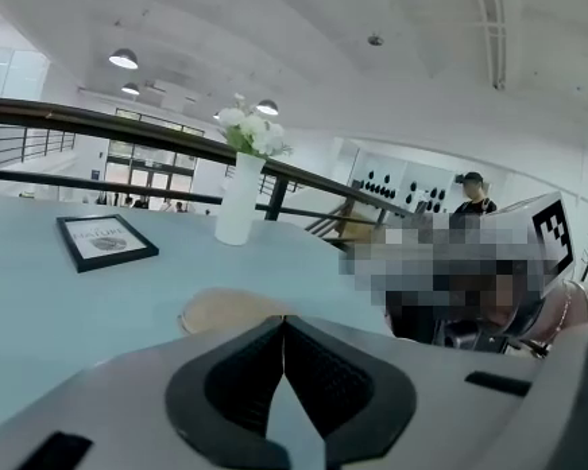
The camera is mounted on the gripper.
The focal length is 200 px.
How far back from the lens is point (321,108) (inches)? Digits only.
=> 163.7
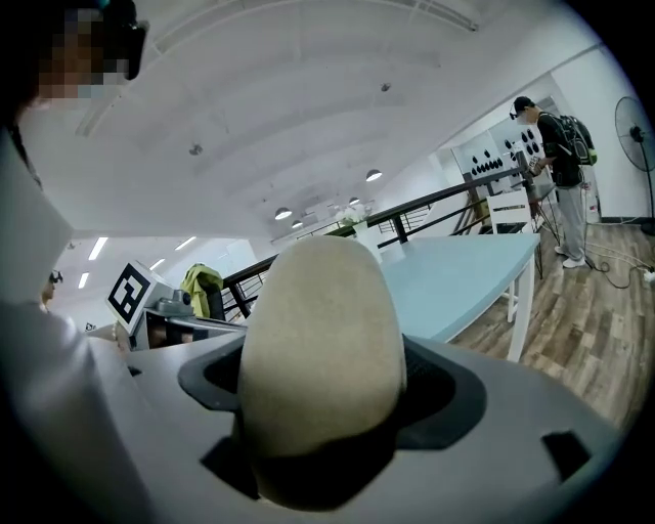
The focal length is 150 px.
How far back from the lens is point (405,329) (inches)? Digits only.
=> 11.2
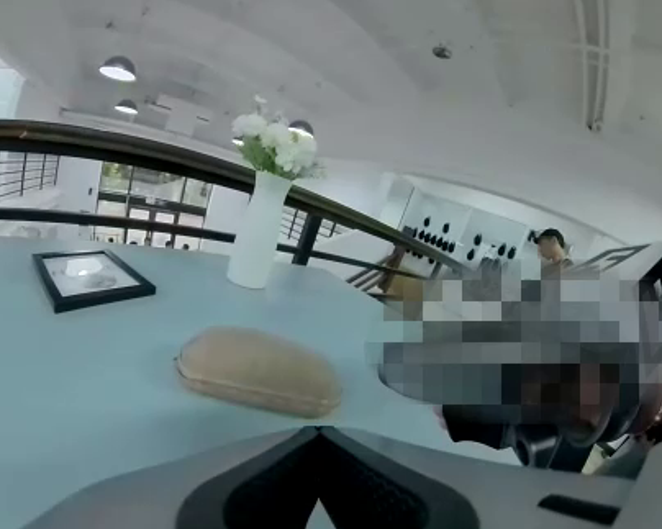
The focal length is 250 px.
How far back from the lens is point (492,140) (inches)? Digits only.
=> 121.7
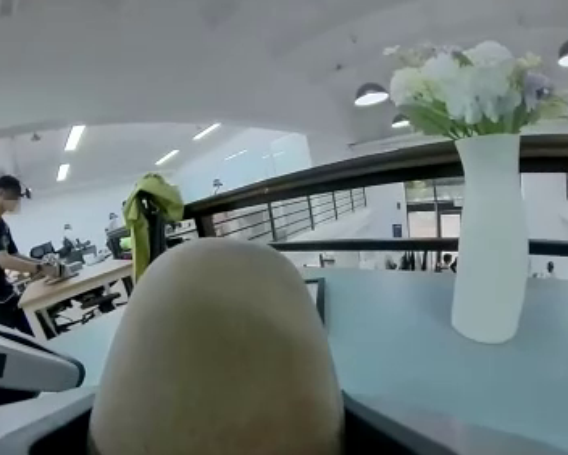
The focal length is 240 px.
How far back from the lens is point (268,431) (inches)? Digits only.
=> 2.5
